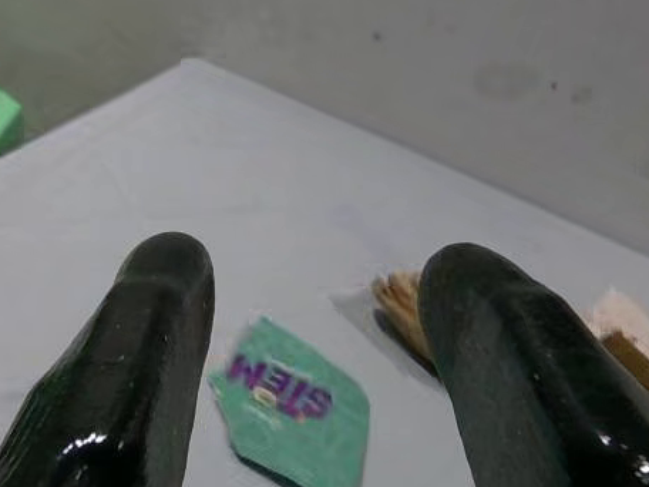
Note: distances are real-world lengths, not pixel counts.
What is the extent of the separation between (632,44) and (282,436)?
2.730 feet

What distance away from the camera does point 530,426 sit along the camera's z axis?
0.07m

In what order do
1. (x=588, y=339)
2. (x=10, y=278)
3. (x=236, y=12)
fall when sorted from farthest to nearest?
(x=236, y=12) → (x=10, y=278) → (x=588, y=339)

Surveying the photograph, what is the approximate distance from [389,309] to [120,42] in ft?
2.18

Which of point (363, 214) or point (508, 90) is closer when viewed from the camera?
point (363, 214)

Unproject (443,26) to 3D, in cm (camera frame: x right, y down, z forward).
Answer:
(17.1, -31.4, 83.2)

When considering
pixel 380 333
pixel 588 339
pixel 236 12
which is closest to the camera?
pixel 588 339

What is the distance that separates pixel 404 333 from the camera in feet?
1.16

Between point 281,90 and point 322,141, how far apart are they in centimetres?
15.1

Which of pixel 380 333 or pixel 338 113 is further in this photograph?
pixel 338 113

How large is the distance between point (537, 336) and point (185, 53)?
84.3cm

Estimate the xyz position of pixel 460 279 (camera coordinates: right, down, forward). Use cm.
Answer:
(2.1, 0.6, 9.2)

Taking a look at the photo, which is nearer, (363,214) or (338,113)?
(363,214)

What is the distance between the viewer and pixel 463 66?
2.776 feet

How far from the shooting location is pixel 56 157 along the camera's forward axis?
0.38 m

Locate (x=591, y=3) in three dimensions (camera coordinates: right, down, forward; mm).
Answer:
(377, -341, 831)

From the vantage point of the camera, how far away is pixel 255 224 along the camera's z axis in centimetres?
41.9

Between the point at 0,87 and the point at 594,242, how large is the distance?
3.029 feet

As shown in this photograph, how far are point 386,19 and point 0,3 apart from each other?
56.5 centimetres

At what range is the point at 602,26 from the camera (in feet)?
2.74

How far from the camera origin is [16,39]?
2.651 feet

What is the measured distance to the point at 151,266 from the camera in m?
0.09

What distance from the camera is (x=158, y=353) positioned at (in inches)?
2.56
